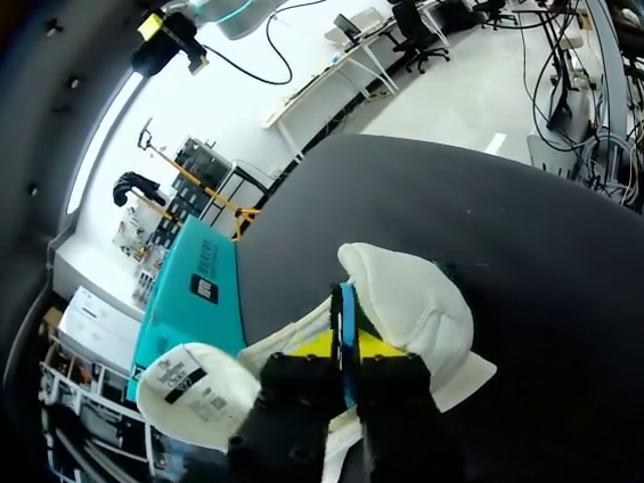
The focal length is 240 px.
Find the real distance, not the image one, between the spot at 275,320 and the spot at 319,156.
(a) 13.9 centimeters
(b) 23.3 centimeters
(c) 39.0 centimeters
c
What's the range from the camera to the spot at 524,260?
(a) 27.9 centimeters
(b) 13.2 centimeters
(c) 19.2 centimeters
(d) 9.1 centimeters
b
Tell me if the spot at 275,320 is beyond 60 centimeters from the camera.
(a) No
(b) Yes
a
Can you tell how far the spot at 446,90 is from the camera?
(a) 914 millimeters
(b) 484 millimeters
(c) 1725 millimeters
c
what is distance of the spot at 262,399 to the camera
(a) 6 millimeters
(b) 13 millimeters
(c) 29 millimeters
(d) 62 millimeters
d
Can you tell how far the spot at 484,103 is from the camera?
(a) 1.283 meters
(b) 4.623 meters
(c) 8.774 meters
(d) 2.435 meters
a
